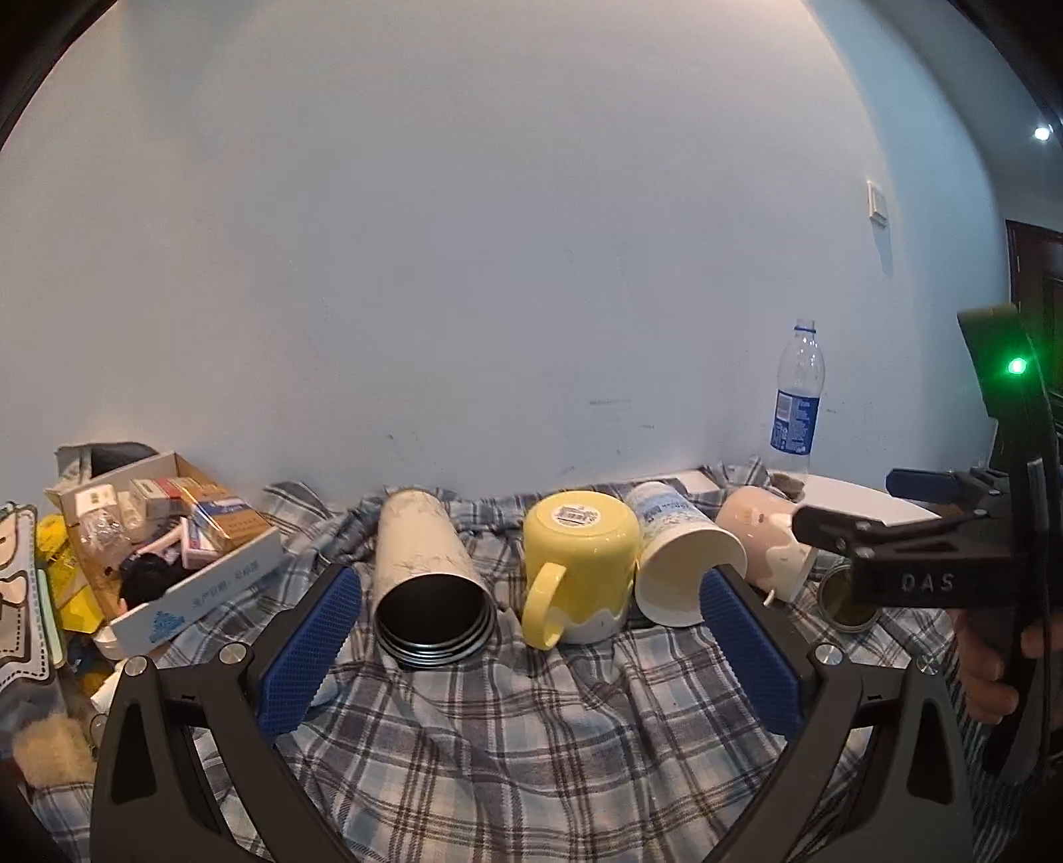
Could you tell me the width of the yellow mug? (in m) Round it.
Approx. 0.07 m.

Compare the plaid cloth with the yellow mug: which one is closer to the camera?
The plaid cloth.

